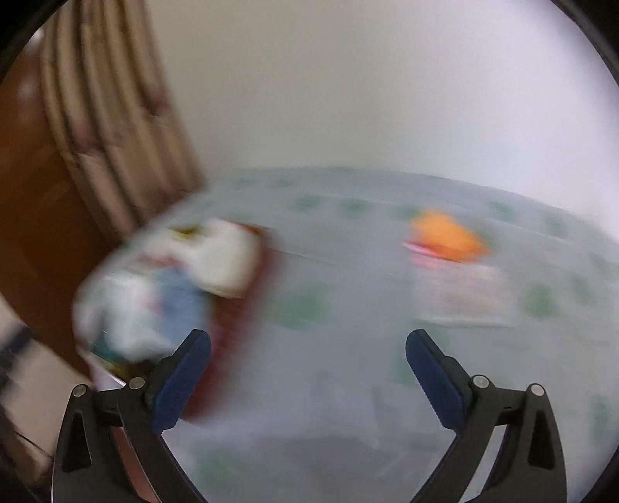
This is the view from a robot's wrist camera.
Point [433, 313] and point [406, 89]: distance? Measure in cm. Format: JSON
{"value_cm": 42.3}

Which of point [139, 135] or point [406, 89] is the shorter distance from the camera? Format: JSON
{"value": "point [406, 89]"}

What distance is point [364, 378] from the camera at? Measure in cm. Format: JSON
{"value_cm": 18.5}

